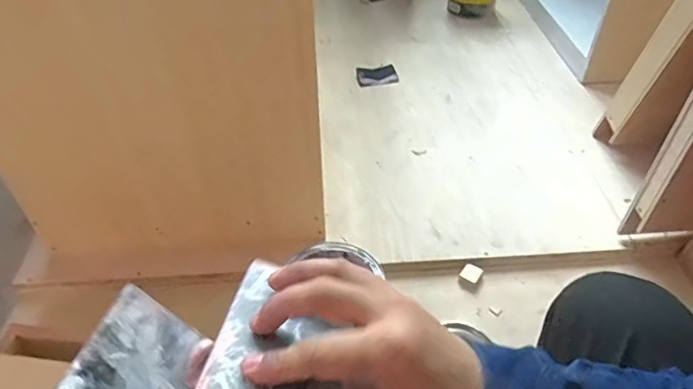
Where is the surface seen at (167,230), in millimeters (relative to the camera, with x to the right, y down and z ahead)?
(-347, 69, 1000)

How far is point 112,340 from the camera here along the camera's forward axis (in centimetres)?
29.0

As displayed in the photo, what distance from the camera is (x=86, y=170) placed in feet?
2.99

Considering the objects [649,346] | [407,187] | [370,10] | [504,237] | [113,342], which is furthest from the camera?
[370,10]

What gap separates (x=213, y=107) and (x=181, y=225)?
0.26 m

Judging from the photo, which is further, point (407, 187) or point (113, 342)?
point (407, 187)

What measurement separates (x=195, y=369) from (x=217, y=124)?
0.65 meters

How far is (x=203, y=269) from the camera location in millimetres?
1052

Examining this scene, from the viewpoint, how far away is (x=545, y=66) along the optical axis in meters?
1.49

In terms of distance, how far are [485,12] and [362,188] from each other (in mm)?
828

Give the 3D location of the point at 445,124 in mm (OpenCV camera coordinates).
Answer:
(248, -175, 1294)

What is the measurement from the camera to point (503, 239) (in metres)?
1.03

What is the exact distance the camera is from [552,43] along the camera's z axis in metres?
1.54

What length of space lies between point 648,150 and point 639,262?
0.35 meters

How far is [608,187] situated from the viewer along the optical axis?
3.693 feet

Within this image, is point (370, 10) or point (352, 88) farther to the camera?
point (370, 10)

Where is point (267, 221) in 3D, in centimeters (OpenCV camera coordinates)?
(-15.6, 5.2, 101.4)

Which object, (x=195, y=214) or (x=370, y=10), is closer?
(x=195, y=214)

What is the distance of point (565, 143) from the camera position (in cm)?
122.1

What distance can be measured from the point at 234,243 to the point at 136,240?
0.607ft

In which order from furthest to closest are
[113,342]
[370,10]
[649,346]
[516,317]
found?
[370,10]
[516,317]
[649,346]
[113,342]

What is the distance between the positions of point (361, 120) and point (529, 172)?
428 millimetres

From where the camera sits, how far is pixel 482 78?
4.530 ft
